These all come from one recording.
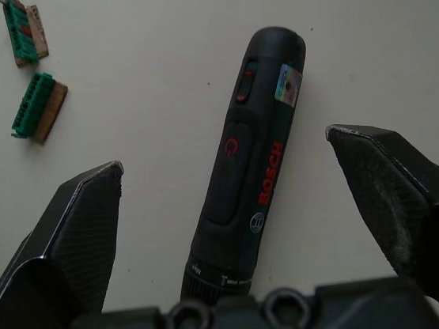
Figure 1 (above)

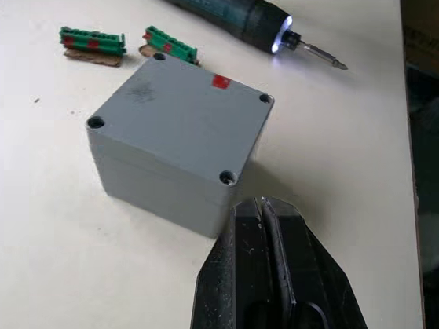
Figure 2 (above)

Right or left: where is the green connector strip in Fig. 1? Left
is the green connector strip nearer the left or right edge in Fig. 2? Left
